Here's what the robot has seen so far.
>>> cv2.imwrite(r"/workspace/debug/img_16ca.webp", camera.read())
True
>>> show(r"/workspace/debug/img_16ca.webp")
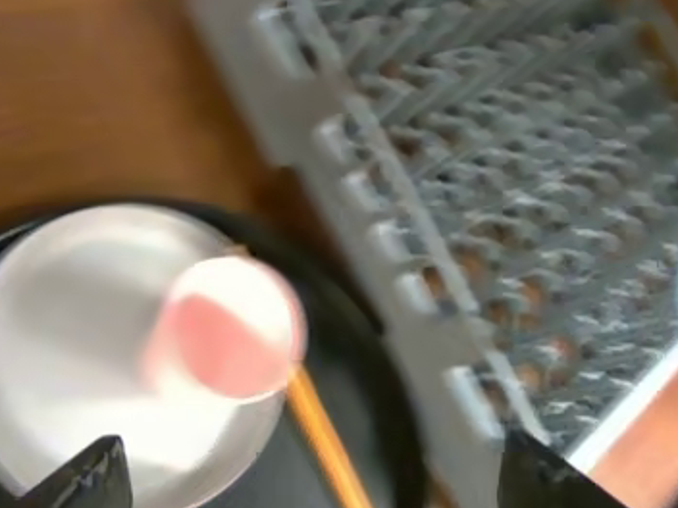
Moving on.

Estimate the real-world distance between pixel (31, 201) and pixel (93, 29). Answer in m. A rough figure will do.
~0.15 m.
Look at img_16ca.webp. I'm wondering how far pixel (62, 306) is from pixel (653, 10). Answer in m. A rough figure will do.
~0.71 m.
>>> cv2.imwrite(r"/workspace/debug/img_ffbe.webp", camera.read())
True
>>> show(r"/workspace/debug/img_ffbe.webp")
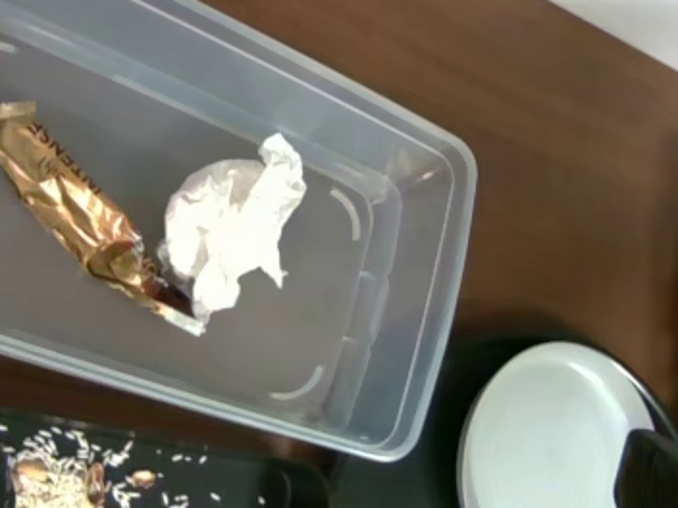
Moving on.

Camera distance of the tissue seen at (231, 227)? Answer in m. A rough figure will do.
~0.36 m.
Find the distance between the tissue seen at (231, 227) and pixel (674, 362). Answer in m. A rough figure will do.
~0.43 m.
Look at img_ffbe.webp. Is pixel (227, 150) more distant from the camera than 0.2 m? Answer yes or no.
Yes.
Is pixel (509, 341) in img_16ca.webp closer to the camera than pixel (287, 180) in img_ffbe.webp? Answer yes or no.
No.
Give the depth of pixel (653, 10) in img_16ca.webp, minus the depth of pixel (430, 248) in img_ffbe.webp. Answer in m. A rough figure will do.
0.35 m.
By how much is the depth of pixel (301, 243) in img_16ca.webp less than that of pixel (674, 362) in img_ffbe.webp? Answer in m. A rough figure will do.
0.08 m.
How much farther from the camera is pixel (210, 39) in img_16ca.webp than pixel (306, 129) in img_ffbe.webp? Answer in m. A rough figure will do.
0.09 m.
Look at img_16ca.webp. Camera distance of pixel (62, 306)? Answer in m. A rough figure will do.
~0.37 m.
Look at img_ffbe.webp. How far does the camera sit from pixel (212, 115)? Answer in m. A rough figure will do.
~0.41 m.
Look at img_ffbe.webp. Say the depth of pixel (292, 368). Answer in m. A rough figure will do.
~0.40 m.
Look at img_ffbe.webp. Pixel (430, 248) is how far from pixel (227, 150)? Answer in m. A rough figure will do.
~0.15 m.
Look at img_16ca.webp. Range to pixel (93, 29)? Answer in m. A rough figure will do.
~0.45 m.
